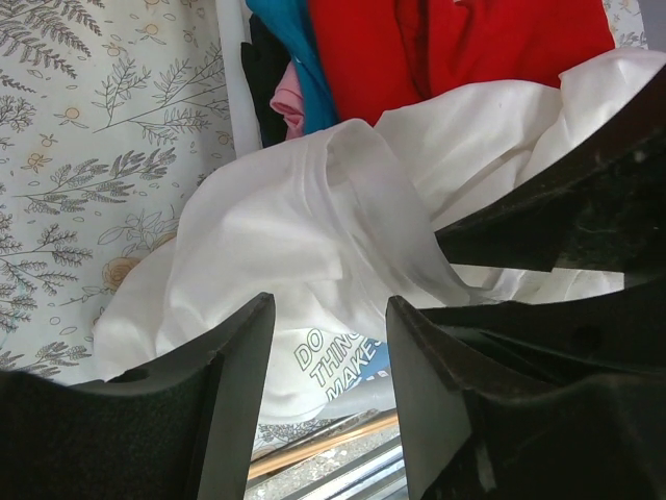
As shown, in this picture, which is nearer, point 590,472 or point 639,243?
point 590,472

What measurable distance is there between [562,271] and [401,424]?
0.109 metres

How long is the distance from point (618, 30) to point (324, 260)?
0.528 m

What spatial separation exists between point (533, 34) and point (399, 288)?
22.8 cm

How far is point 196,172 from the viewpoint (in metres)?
0.320

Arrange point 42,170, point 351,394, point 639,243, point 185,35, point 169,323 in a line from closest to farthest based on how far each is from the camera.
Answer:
point 639,243 → point 169,323 → point 351,394 → point 42,170 → point 185,35

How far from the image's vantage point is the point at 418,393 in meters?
0.097

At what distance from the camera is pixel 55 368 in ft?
0.945

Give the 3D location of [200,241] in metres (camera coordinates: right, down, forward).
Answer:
(-0.069, -0.007, 0.206)

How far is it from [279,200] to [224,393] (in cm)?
10.5

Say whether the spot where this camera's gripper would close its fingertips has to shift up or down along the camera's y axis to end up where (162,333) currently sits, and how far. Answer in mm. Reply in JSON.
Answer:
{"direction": "down", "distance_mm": 28}

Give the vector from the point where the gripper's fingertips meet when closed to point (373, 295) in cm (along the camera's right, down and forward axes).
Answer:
(2.1, -0.1, 3.3)

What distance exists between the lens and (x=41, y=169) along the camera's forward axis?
11.18 inches

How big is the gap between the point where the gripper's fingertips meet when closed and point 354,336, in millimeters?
99

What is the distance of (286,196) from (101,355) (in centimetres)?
19.4

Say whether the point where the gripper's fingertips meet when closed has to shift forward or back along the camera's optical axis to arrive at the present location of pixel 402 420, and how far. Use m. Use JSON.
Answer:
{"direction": "back", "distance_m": 0.028}

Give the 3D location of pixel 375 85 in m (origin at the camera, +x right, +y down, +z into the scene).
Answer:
(0.022, -0.094, 0.224)

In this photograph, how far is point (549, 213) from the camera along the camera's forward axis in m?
0.131

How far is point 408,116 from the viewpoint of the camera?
0.195 metres

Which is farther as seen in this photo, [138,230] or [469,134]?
[138,230]

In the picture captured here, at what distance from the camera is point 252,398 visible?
116 millimetres

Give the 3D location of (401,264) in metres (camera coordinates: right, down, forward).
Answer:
(0.026, 0.003, 0.163)

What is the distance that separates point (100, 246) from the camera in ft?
0.976

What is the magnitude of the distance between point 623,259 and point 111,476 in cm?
16.6

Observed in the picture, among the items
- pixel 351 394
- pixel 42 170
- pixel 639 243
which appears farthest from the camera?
pixel 42 170

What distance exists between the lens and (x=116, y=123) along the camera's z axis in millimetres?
300

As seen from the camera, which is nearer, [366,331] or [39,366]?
[366,331]
